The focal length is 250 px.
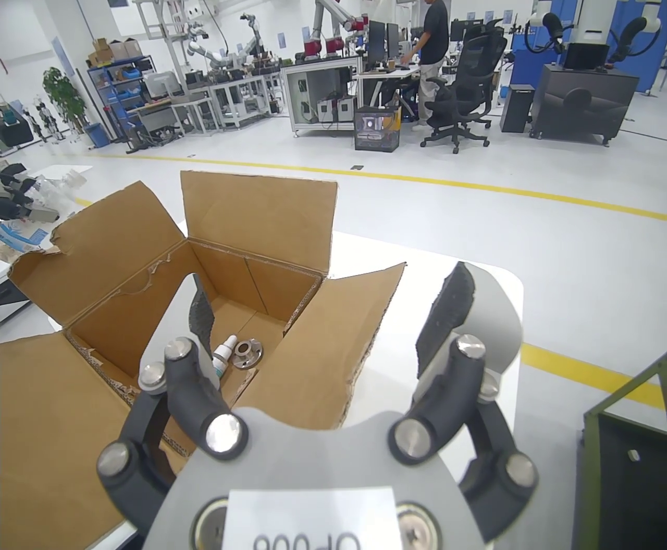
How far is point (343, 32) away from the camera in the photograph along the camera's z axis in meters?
3.297

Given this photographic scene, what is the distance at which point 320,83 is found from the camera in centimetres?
315.0

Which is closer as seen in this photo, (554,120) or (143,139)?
(554,120)

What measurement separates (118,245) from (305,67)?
358.6 centimetres

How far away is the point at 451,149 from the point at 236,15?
5687 millimetres

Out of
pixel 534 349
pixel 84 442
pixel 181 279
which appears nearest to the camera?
pixel 84 442

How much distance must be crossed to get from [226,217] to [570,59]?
3674 millimetres

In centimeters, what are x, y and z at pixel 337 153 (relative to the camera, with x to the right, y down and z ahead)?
(15.5, -130.9, 281.4)

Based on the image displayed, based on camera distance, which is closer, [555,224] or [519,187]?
[555,224]

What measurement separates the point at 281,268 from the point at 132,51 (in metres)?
6.710

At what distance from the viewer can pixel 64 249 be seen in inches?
13.00

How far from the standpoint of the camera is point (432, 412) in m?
0.061

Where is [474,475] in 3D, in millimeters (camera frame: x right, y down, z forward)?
(43, 58, 66)

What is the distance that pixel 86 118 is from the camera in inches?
185.37

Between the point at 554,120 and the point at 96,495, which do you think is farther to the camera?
the point at 554,120

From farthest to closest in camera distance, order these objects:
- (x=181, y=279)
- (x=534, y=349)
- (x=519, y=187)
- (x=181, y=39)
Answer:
1. (x=181, y=39)
2. (x=519, y=187)
3. (x=534, y=349)
4. (x=181, y=279)

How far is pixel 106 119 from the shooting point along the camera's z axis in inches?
185.58

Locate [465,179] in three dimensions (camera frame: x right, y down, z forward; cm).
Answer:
(117.2, -73.8, 199.5)

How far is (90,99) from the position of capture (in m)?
4.485

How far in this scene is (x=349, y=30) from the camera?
2859mm

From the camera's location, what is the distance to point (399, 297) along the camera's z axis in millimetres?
491

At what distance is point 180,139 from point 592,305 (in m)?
5.980

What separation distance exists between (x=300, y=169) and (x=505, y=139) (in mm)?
2223
